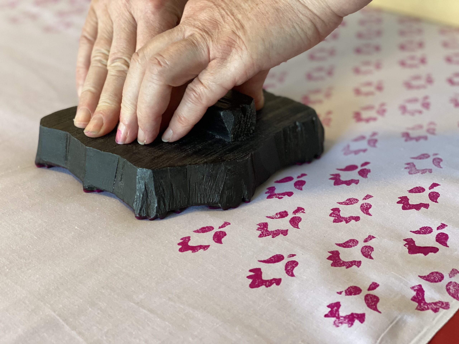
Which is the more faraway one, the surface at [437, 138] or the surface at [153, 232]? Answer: Between the surface at [437, 138] and the surface at [153, 232], the more distant from the lens is the surface at [437, 138].
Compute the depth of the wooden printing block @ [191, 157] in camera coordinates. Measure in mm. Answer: The camera is separated from the wooden printing block @ [191, 157] by 512 millimeters.
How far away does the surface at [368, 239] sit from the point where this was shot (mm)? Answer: The surface at [368, 239] sits 487 millimeters from the camera.
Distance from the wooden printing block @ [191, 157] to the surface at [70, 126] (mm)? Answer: Taking depth into account, the surface at [70, 126] and the wooden printing block @ [191, 157] are 114 millimeters apart.
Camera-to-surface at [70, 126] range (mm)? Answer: The distance from the camera to the surface at [70, 126] comes out to 565 millimeters.
